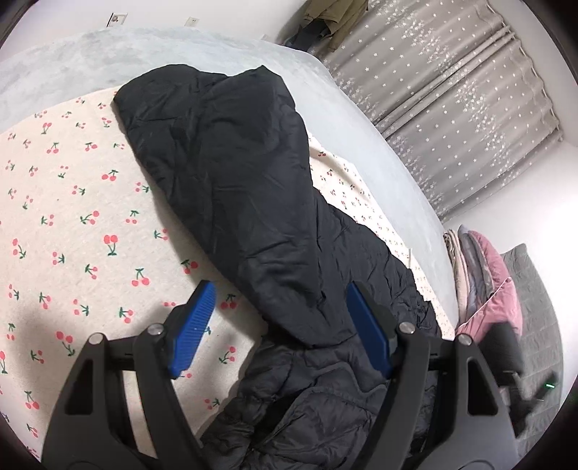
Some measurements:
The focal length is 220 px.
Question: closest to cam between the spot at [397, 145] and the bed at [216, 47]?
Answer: The bed at [216, 47].

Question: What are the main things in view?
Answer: A dark piece of clothing or cloth, a printed sheet, some pink fabric at the right, and a gripper with blue fingertips are in view.

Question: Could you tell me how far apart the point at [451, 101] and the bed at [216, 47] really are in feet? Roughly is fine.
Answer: 8 ft.

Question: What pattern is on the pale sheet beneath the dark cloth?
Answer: Small pink and dark floral sprigs

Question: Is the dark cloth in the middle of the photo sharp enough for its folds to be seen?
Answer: Yes, the cloth is in fairly clear focus and its folds and creases are visible.

